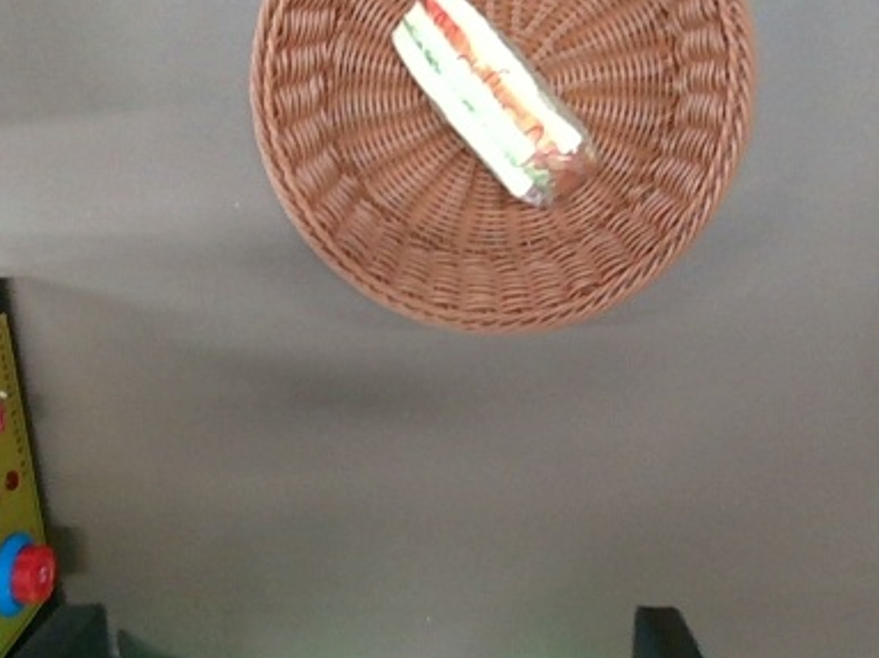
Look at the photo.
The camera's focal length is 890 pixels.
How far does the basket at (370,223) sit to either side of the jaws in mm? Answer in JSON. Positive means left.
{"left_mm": 34}
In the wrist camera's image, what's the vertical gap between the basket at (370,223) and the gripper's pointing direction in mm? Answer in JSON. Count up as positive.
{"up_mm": 54}
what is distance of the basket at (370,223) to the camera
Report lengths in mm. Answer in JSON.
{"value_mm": 582}
